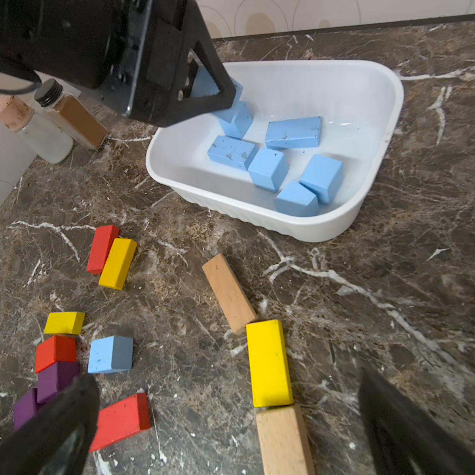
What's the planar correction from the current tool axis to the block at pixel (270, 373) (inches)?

Right 1 inch; down 4 inches

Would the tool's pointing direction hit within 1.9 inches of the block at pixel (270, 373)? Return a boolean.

False

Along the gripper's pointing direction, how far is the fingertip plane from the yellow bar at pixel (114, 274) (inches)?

Approximately 8 inches

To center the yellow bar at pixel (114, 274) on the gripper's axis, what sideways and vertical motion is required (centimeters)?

Left 14 centimeters; down 10 centimeters

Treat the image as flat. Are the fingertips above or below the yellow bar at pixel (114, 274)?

Below

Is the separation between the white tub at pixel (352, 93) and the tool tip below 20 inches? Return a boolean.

True

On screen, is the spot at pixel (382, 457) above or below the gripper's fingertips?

Below

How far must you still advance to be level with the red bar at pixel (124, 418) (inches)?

Approximately 3 inches

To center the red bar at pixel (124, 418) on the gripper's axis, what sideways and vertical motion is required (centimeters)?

Left 10 centimeters; down 17 centimeters

